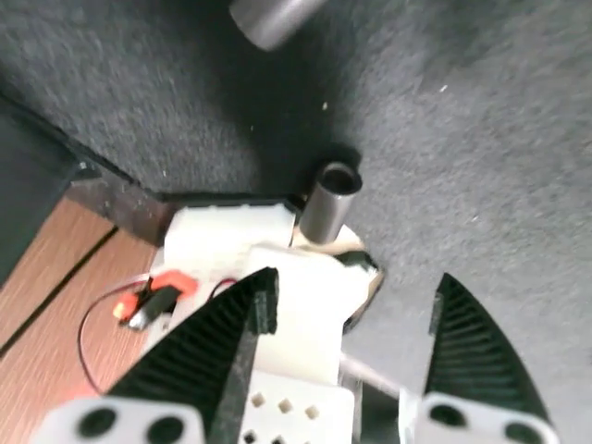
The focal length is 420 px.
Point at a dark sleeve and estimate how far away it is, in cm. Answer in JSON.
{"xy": [328, 201], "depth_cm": 15.5}
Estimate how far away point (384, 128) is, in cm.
14.4
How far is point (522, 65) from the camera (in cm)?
12.1
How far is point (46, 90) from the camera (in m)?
0.149
